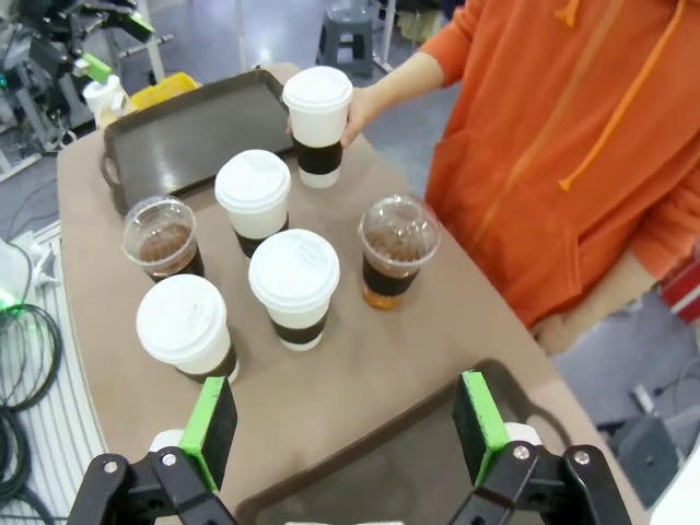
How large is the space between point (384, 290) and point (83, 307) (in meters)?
0.45

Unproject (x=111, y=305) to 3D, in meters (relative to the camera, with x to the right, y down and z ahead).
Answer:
(-0.359, 0.048, 0.516)

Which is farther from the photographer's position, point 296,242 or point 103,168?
point 103,168

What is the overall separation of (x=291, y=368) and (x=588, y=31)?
0.55 meters

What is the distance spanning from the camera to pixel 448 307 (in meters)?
0.56

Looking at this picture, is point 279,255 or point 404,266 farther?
point 404,266

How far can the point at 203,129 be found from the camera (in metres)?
0.71

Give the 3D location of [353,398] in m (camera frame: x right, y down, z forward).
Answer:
(0.003, 0.158, 0.482)

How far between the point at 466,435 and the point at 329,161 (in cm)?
50.7

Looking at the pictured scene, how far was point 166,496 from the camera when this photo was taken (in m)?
0.08

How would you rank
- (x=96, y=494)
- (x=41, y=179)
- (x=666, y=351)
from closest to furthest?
1. (x=96, y=494)
2. (x=666, y=351)
3. (x=41, y=179)

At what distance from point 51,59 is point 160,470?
0.40 m

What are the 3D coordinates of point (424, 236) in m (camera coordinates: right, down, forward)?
(0.078, -0.039, 0.413)

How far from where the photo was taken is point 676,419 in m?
1.23

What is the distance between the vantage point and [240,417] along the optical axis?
45.8 cm

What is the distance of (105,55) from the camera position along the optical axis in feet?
5.56

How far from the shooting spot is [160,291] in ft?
1.17

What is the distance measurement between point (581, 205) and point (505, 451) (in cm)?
47.1

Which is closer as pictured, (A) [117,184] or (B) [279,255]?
(B) [279,255]

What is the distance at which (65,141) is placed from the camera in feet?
6.07

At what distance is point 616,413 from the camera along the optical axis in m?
1.36

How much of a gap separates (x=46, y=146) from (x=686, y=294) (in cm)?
374.6

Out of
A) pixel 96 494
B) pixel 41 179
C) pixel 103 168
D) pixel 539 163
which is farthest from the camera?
pixel 41 179
